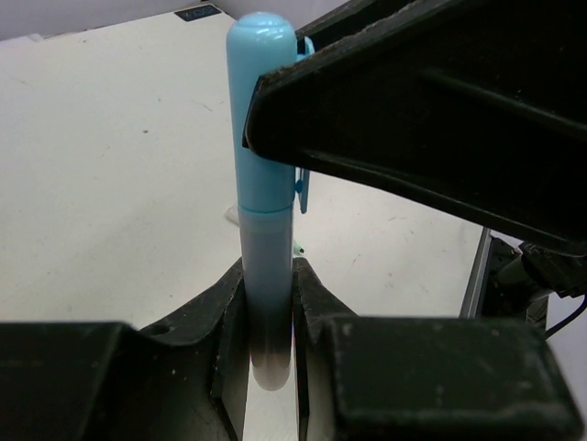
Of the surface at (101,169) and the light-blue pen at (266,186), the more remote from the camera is the surface at (101,169).
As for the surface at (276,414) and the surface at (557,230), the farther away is the surface at (276,414).
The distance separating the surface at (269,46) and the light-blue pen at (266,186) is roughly 3 centimetres.
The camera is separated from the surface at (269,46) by 7 centimetres.
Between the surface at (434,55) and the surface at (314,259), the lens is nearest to the surface at (434,55).
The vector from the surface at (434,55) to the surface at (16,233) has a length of 40 centimetres.
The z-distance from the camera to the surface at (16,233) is 34 centimetres.
